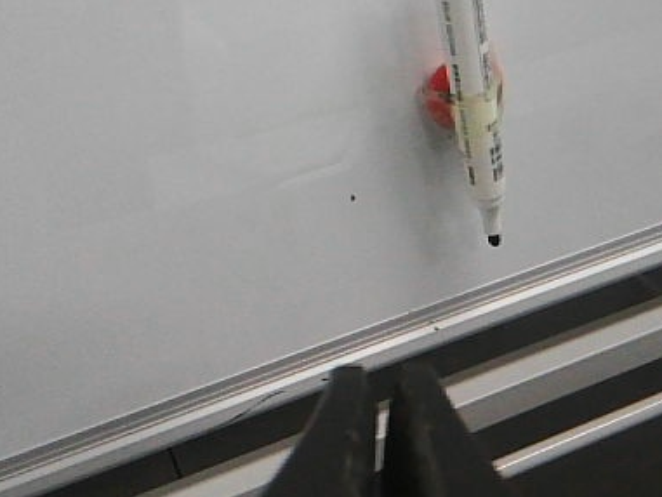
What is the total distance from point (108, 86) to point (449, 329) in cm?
16.4

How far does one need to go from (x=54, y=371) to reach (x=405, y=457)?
248 mm

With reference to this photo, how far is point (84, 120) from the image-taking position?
273 mm

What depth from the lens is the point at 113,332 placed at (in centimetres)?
31.3

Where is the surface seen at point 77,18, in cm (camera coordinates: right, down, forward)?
(-7.6, -6.9, 25.7)

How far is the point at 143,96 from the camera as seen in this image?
0.898 ft

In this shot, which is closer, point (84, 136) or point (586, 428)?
point (84, 136)

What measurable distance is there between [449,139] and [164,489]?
0.18m

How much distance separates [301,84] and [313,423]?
0.662ft

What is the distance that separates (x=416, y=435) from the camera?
9.4cm

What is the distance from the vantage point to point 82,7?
25.7cm

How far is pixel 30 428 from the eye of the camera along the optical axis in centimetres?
32.2

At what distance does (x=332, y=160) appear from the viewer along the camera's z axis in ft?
0.99

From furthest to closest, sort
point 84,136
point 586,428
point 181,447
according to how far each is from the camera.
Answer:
point 586,428
point 181,447
point 84,136

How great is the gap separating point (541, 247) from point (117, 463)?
0.18 meters

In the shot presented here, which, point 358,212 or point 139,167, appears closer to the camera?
point 139,167

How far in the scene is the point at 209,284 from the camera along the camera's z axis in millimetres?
314

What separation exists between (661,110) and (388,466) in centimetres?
27.2

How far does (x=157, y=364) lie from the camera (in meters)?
0.32

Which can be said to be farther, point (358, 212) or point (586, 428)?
point (586, 428)

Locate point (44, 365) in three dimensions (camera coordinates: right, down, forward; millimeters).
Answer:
(-100, 40, 313)

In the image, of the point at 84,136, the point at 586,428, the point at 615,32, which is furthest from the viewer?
the point at 586,428

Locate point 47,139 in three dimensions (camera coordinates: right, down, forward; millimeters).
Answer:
(-88, -34, 273)
